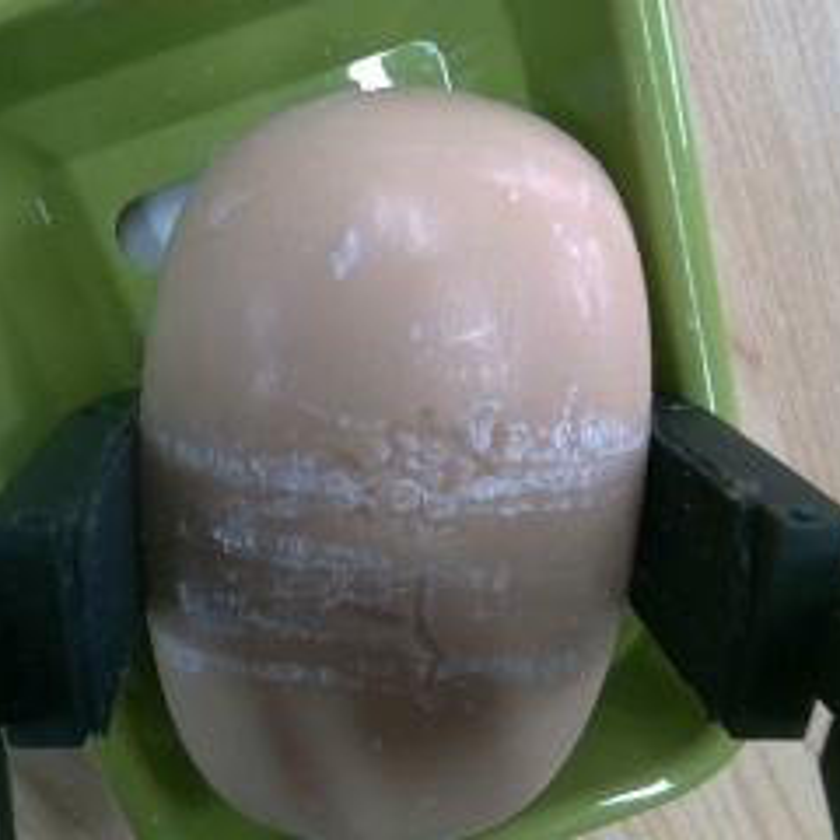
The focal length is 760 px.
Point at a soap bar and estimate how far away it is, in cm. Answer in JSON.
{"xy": [393, 425], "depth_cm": 7.2}
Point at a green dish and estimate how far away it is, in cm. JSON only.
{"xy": [1, 113], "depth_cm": 9.3}
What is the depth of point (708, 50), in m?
0.116
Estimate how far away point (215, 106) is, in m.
0.104
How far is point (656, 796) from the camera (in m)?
0.111
